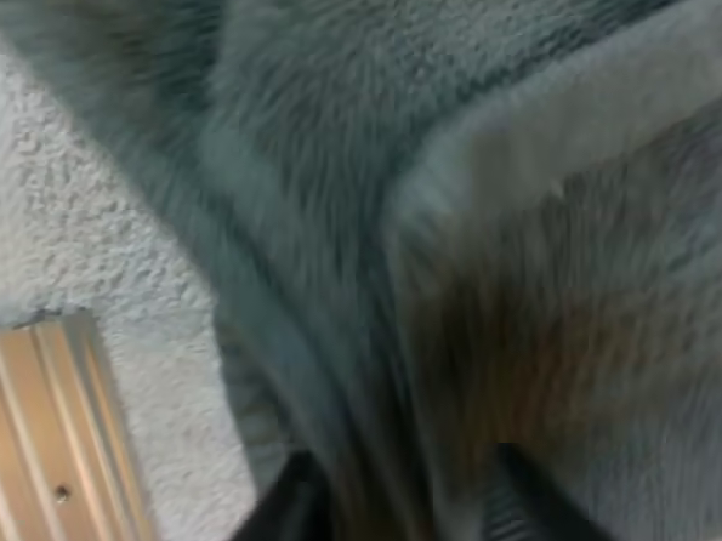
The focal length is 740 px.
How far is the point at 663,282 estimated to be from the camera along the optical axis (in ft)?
0.425

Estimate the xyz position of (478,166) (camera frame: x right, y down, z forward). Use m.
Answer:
(0.020, -0.017, 0.124)

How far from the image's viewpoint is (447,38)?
0.413 feet

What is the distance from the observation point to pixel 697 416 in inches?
5.17

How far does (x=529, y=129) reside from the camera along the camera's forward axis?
0.124m

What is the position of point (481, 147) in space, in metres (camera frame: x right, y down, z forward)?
(0.020, -0.021, 0.124)

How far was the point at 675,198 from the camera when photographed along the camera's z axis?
0.129 m

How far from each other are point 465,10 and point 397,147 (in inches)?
0.99

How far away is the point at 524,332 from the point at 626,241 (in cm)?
2.4

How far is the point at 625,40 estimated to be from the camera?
0.122m

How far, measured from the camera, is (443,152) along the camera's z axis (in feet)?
0.410

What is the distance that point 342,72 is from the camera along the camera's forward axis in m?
0.127

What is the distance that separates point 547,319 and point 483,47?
48mm

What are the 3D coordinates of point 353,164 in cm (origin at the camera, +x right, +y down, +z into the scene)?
(-0.1, -1.9, 12.9)

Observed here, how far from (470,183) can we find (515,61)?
0.022 m

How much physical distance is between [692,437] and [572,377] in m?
0.024

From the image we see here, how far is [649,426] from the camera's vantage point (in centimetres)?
13.2
